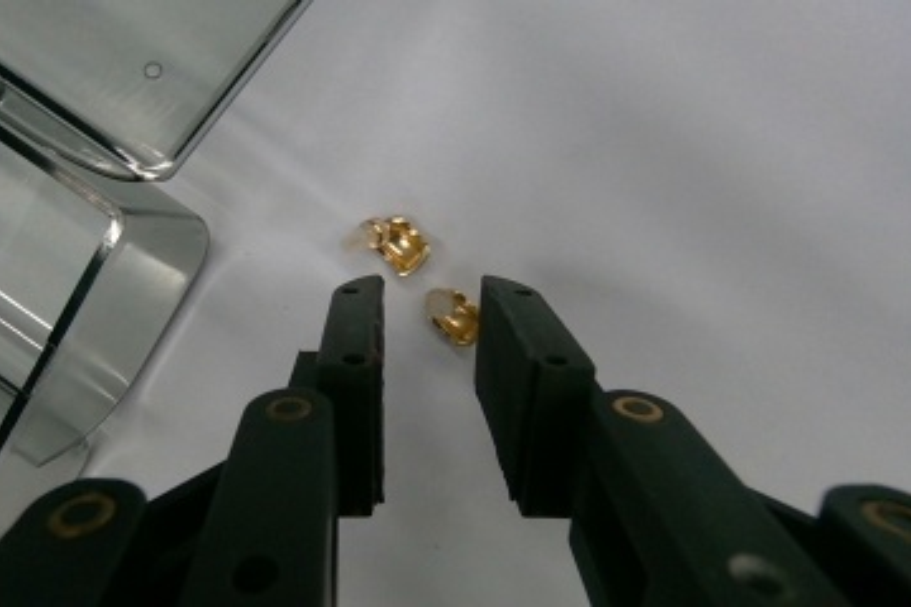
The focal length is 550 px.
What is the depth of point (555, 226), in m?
0.122
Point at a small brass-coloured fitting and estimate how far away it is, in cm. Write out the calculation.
Location: (451, 312)
Edges: (451, 289), (451, 342)
Size in the image = 342 - 289 = 53 px
Real size: about 1.2 cm
Distance from the camera = focal length * real size / size in the image = 550 * 1.2 / 53 = 12.5 cm
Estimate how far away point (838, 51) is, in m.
0.111
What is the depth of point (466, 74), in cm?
11.9
